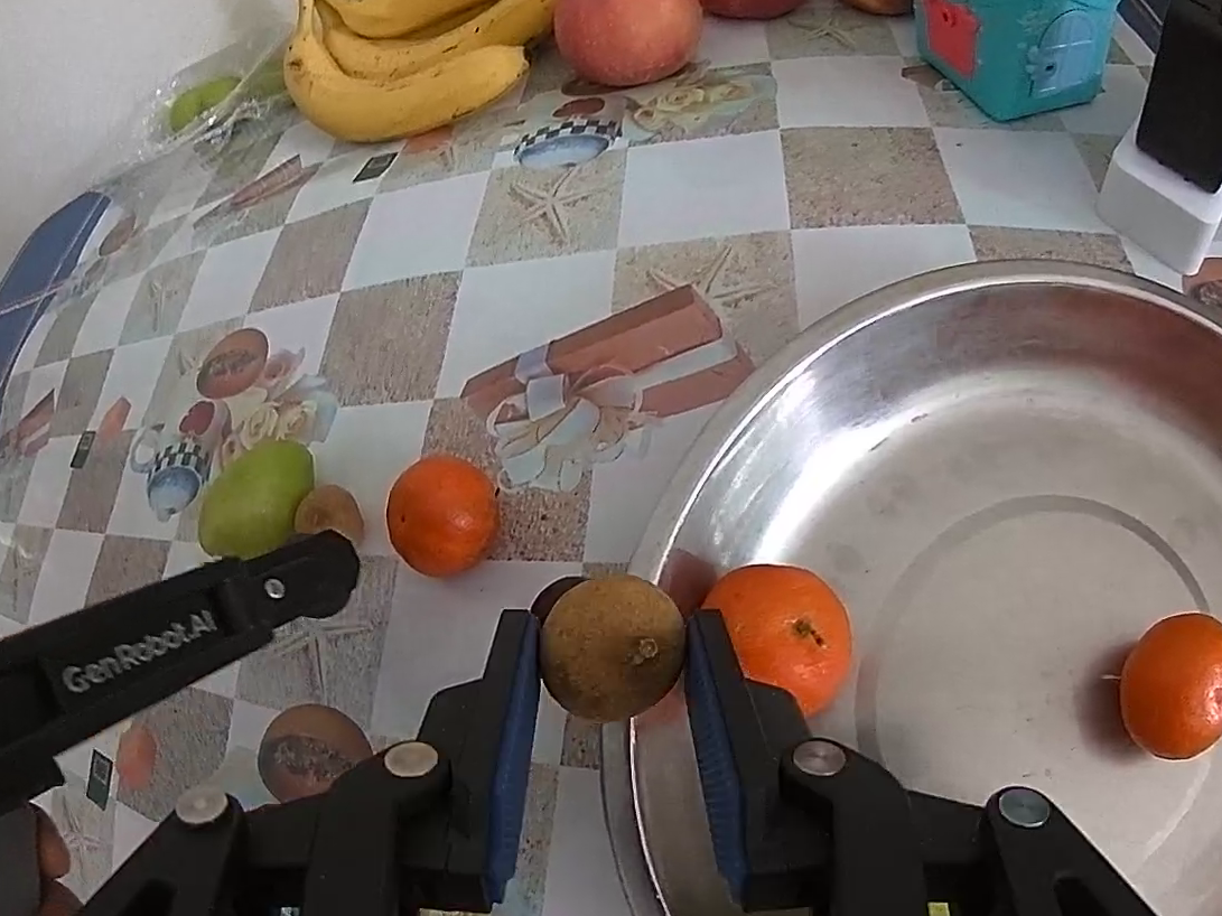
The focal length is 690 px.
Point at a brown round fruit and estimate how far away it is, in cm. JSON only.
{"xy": [613, 647], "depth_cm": 11.6}
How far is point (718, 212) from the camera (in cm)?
25.0
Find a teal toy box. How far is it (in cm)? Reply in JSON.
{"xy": [1011, 2], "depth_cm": 18.1}
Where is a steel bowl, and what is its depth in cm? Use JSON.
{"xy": [1112, 379], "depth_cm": 16.7}
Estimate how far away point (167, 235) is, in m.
0.405
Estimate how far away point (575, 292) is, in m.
0.254
